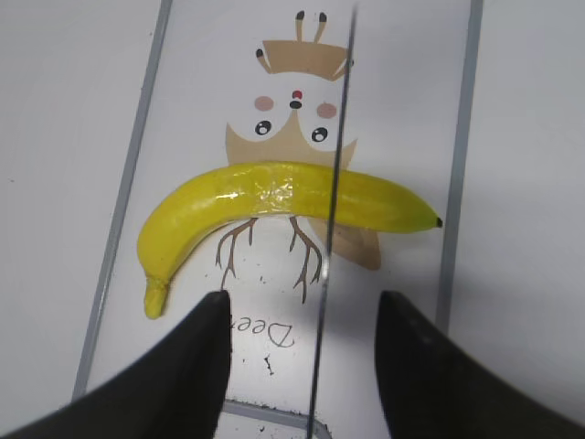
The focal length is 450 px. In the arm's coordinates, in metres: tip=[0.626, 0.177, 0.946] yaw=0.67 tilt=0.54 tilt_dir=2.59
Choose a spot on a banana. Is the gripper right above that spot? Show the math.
Banana: pixel (242, 191)
Where the gripper would land: (350, 296)
Gap right in the picture: about -0.057 m
Gap up in the picture: about 0.060 m
Picture right, in the arm's axes = (cos(yaw), sin(yaw)) = (cos(0.67), sin(0.67)) = (0.784, 0.621)
Picture up, in the arm's axes = (-sin(yaw), cos(yaw)) = (-0.621, 0.784)
Move = gap right * picture right + gap up * picture up = -0.057 * (0.784, 0.621) + 0.060 * (-0.621, 0.784) = (-0.082, 0.012) m
Target = tip + move = (0.626, 0.177) + (-0.082, 0.012) = (0.544, 0.189) m
Distance to move = sqrt((-0.082)^2 + 0.012^2) = 0.083 m
Lined up (within 0.02 m)? 0.083 >= 0.02, so no
